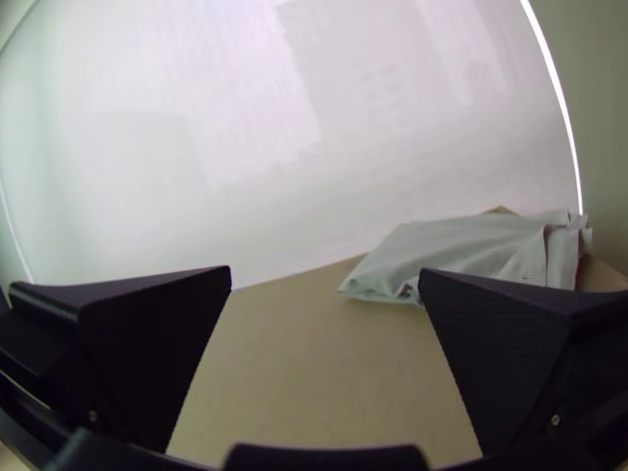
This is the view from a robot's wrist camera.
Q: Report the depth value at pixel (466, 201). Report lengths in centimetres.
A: 54.8
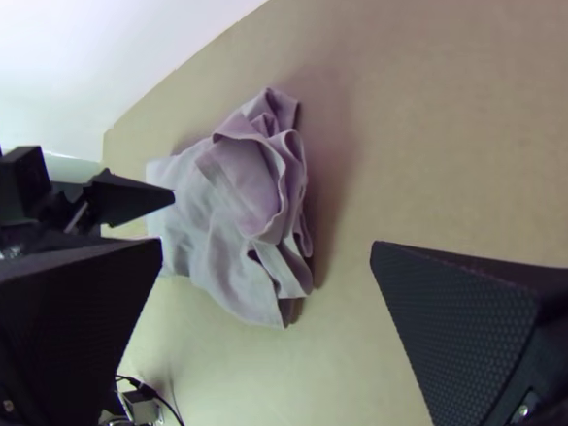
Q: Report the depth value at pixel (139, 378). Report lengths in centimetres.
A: 66.3
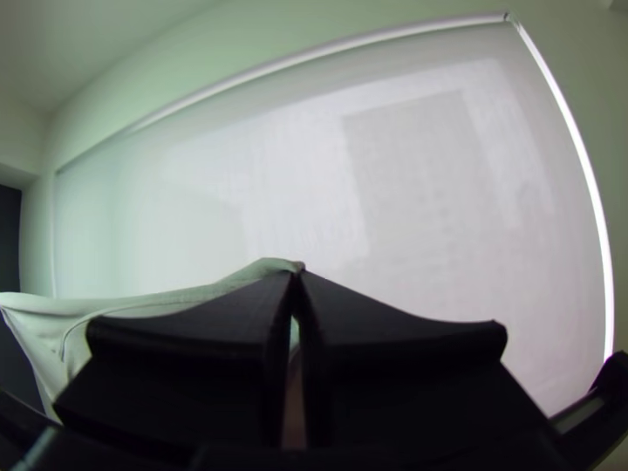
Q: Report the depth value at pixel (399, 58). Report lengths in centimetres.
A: 61.4
